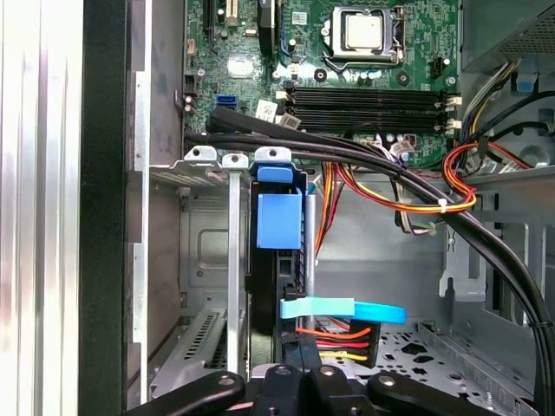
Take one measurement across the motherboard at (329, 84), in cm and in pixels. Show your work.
True size ≈ 24.2 cm
Endpoints: (184, 84), (456, 84)
Apparent size = 456 − 184 = 272 px
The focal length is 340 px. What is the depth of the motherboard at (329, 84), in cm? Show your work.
Depth = focal length × true size / apparent size = 340 × 24.2 / 272 = 30.2 cm
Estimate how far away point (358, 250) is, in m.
0.322
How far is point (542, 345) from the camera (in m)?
0.187
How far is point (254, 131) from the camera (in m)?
0.237
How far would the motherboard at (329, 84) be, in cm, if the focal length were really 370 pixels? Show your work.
Depth = focal length × true size / apparent size = 370 × 24.2 / 272 = 32.9 cm
